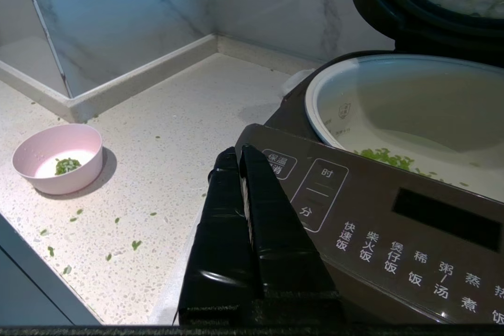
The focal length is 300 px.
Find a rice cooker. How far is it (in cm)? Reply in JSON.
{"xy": [409, 105], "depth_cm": 35.5}
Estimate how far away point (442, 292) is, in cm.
11.8
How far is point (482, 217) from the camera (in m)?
0.137
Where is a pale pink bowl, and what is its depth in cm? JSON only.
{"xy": [65, 141], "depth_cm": 46.7}
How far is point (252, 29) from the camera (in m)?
0.694
